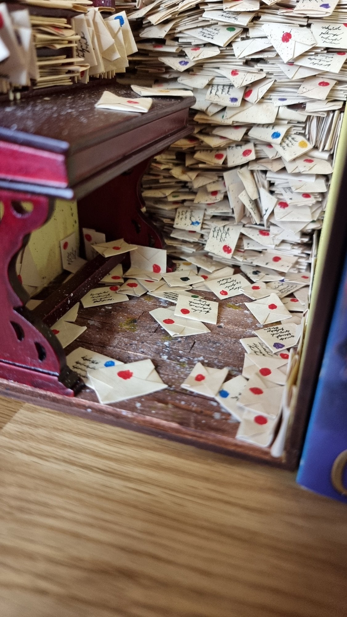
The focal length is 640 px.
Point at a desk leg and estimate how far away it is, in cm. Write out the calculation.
Pixel: (120, 209)
Edges: (99, 187), (157, 248)
Apparent size = sqrt((157 - 99)^2 + (248 - 187)^2) = 84 px
Real size ≈ 3.0 cm
Depth = focal length * real size / apparent size = 640 * 3.0 / 84 = 22.9 cm
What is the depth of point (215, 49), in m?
0.21
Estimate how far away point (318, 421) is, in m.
0.15
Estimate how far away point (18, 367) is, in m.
0.17
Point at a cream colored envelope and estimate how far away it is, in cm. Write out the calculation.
Pixel: (125, 381)
Edges: (92, 385), (159, 377)
Apparent size = sqrt((159 - 92)^2 + (385 - 377)^2) = 67 px
Real size ≈ 1.9 cm
Depth = focal length * real size / apparent size = 640 * 1.9 / 67 = 18.1 cm
